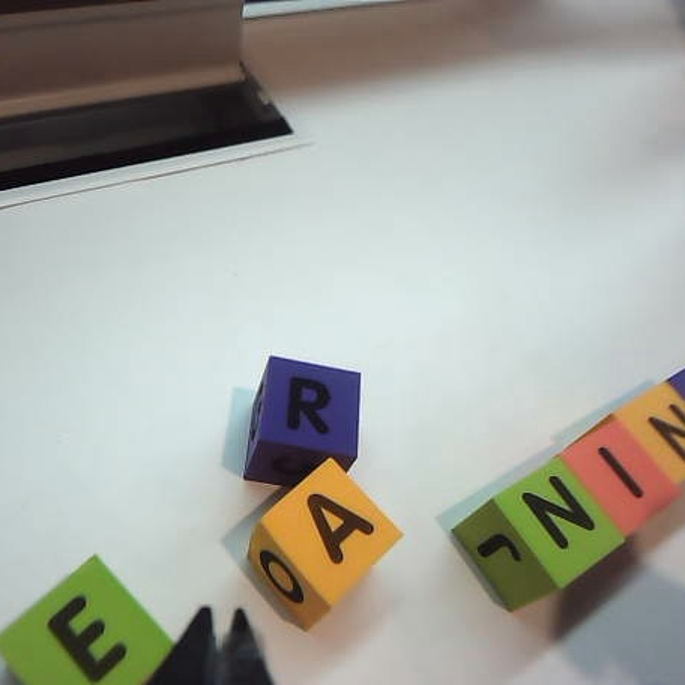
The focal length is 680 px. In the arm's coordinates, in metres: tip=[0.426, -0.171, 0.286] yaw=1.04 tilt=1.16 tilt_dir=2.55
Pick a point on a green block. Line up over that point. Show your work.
Green block: at (84, 649)
Where the gripper would land: below the picture
Offset right in the picture ≈ -0.040 m
Offset up in the picture ≈ 0.044 m
Picture right, in the arm's axes = (cos(yaw), sin(yaw)) = (cos(1.04), sin(1.04)) = (0.506, 0.862)
Picture up, in the arm's axes = (-sin(yaw), cos(yaw)) = (-0.862, 0.506)
Move = offset right × picture right + offset up × picture up = -0.040 × (0.506, 0.862) + 0.044 × (-0.862, 0.506) = (-0.058, -0.012) m
Target = tip + move = (0.426, -0.171) + (-0.058, -0.012) = (0.368, -0.183) m
Distance to move = √((-0.058)² + (-0.012)²) = 0.059 m
Lined up already (within 0.02 m)? 0.059 ≥ 0.02, so no
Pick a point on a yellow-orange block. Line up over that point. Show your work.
Yellow-orange block: at (319, 541)
Where the gripper would land: below the picture
Offset right in the picture ≈ 0.052 m
Offset up in the picture ≈ 0.095 m
Picture right, in the arm's axes = (cos(yaw), sin(yaw)) = (cos(1.04), sin(1.04)) = (0.506, 0.862)
Picture up, in the arm's axes = (-sin(yaw), cos(yaw)) = (-0.862, 0.506)
Move = offset right × picture right + offset up × picture up = 0.052 × (0.506, 0.862) + 0.095 × (-0.862, 0.506) = (-0.056, 0.093) m
Target = tip + move = (0.426, -0.171) + (-0.056, 0.093) = (0.370, -0.078) m
Distance to move = √((-0.056)² + 0.093²) = 0.109 m
Lined up already (within 0.02 m)? 0.109 ≥ 0.02, so no
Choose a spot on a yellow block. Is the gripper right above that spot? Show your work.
Yellow block: at (658, 416)
Where the gripper would land: below the picture
Offset right in the picture ≈ 0.246 m
Offset up in the picture ≈ 0.185 m
Picture right, in the arm's axes = (cos(yaw), sin(yaw)) = (cos(1.04), sin(1.04)) = (0.506, 0.862)
Picture up, in the arm's axes = (-sin(yaw), cos(yaw)) = (-0.862, 0.506)
Move = offset right × picture right + offset up × picture up = 0.246 × (0.506, 0.862) + 0.185 × (-0.862, 0.506) = (-0.035, 0.306) m
Target = tip + move = (0.426, -0.171) + (-0.035, 0.306) = (0.391, 0.135) m
Distance to move = √((-0.035)² + 0.306²) = 0.308 m
Lined up (within 0.02 m)? 0.308 ≥ 0.02, so no
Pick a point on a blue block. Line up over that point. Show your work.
Blue block: at (305, 421)
Where the gripper would land: below the picture
Offset right in the picture ≈ 0.045 m
Offset up in the picture ≈ 0.154 m
Picture right, in the arm's axes = (cos(yaw), sin(yaw)) = (cos(1.04), sin(1.04)) = (0.506, 0.862)
Picture up, in the arm's axes = (-sin(yaw), cos(yaw)) = (-0.862, 0.506)
Move = offset right × picture right + offset up × picture up = 0.045 × (0.506, 0.862) + 0.154 × (-0.862, 0.506) = (-0.110, 0.117) m
Target = tip + move = (0.426, -0.171) + (-0.110, 0.117) = (0.316, -0.054) m
Distance to move = √((-0.110)² + 0.117²) = 0.161 m
Lined up already (within 0.02 m)? 0.161 ≥ 0.02, so no
